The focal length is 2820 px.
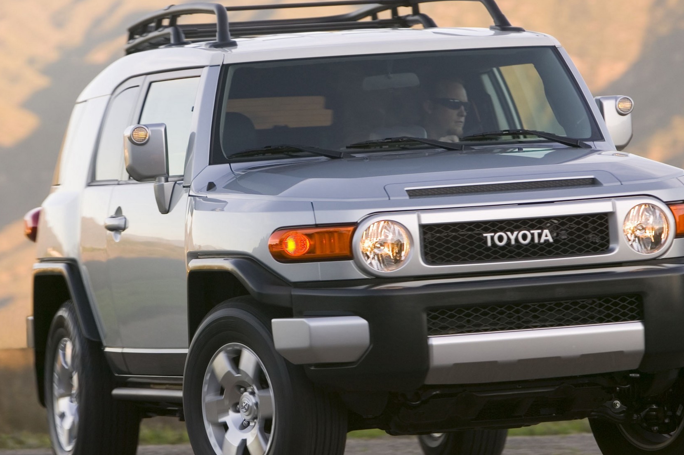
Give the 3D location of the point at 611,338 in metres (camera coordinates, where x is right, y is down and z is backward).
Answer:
(1.10, 0.45, -11.50)

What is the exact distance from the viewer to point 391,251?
447 inches

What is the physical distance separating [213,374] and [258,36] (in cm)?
323

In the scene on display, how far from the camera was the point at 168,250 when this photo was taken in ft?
44.7

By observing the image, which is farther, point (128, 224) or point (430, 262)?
point (128, 224)

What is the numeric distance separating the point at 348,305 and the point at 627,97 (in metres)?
4.26

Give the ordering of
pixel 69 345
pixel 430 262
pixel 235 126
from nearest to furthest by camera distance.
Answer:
pixel 430 262 → pixel 235 126 → pixel 69 345

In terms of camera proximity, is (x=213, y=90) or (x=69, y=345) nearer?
(x=213, y=90)

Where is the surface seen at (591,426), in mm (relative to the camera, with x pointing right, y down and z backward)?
(1184, 945, -13342)

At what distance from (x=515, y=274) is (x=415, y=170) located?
832 millimetres

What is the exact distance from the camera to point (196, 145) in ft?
44.4

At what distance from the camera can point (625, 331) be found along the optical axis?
11531mm

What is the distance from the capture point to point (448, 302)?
1123cm

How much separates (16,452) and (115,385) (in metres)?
5.19

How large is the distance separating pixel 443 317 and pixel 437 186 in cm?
60

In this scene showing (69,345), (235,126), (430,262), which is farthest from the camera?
(69,345)

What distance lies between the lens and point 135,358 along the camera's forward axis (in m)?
14.7

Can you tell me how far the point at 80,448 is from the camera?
15675mm

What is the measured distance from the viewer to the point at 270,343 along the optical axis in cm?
1162

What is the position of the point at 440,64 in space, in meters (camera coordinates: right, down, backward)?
(0.50, -0.82, -14.24)

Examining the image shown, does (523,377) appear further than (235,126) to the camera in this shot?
No

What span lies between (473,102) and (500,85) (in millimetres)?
356

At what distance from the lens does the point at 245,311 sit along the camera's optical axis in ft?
39.1
